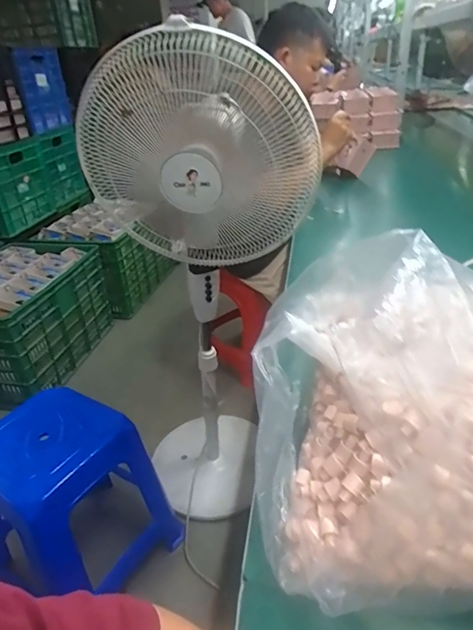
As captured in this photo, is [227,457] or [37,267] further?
[37,267]

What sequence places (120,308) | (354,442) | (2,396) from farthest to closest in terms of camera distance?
(120,308) > (2,396) > (354,442)

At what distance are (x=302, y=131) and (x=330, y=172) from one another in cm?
90.1

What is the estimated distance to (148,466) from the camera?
101.7 centimetres

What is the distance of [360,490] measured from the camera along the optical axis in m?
0.330

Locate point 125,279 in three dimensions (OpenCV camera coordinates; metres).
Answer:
(-0.542, -0.175, 2.150)

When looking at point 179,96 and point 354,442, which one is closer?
point 354,442

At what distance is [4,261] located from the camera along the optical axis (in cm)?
178.2

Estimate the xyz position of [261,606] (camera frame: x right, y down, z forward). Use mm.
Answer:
(20, 229, 343)

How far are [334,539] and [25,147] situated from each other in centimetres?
232.0

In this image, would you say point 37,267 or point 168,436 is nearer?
point 168,436

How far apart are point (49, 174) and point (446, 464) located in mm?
2479

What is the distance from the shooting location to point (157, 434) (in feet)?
5.260

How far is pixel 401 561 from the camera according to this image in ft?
1.007

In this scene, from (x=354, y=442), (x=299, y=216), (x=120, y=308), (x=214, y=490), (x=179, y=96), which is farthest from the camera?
(x=120, y=308)

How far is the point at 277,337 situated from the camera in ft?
1.358

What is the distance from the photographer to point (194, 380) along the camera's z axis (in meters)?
1.679

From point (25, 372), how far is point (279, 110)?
1365 millimetres

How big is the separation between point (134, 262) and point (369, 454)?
1.989 m

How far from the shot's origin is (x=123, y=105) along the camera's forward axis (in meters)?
0.638

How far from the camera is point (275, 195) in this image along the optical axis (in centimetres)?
70.7

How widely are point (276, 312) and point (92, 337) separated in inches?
65.89

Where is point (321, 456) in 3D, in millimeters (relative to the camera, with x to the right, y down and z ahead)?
(72, 119, 370)
